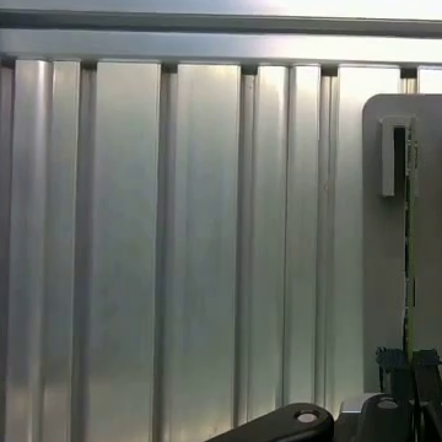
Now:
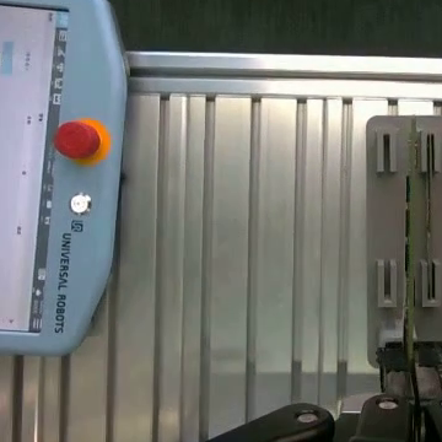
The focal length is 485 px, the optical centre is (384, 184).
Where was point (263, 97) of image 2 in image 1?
[181, 63]
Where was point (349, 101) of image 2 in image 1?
[332, 70]
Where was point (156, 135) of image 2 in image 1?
out of view
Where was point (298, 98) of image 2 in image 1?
[244, 65]
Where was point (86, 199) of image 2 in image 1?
out of view
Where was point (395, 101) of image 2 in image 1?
[413, 70]
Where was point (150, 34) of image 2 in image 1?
hidden
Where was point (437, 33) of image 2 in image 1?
out of view
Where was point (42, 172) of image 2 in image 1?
out of view
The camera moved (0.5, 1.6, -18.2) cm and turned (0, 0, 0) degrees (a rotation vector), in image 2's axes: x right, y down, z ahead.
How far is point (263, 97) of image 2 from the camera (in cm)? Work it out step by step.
In image 1: (181, 63)
Lens distortion: small
Without the rotation = (181, 63) rotated by (0, 0, 0) degrees = (181, 63)
Parallax in x = 181 - 263 = -82 px
Pixels from centre = 181 - 384 = -203 px
Depth = (focal length * move right - pixels from centre * move ahead) / parallax = (485 * 0.5 - (-203) * (-18.2)) / (-82) = (242.5 - 3694.6) / (-82) = -3452.1 / (-82) = 42.1 cm
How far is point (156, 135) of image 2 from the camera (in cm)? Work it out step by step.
In image 1: out of view, so can't triangulate
Estimated depth ~ 41.6 cm
